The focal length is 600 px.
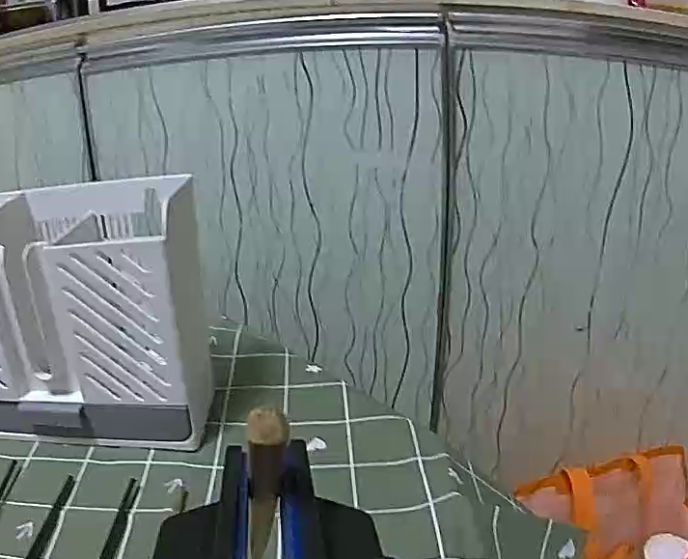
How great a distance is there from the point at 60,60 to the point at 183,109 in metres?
0.189

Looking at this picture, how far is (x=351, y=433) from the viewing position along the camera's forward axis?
43.7cm

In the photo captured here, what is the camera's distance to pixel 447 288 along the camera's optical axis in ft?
2.273

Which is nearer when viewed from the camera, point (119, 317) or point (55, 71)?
point (119, 317)

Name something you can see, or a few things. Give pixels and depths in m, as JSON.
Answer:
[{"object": "orange bag", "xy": [619, 497], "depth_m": 0.625}]

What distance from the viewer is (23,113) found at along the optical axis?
0.705 m

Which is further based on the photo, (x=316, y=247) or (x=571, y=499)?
(x=316, y=247)

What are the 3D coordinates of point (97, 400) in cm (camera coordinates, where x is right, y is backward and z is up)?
(-17.4, -39.0, -8.5)

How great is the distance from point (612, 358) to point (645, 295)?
0.091m

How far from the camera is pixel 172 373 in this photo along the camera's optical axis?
0.382 metres

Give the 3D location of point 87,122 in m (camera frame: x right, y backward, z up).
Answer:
(-0.324, -0.697, 0.209)

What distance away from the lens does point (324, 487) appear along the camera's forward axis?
38.4cm

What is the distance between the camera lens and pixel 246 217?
71.6 centimetres

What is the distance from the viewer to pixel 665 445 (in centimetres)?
72.0

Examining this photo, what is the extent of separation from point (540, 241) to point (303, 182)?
0.281 meters

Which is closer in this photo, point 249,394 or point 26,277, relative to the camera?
point 26,277

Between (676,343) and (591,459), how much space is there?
0.656 feet

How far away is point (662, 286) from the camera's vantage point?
0.640 meters
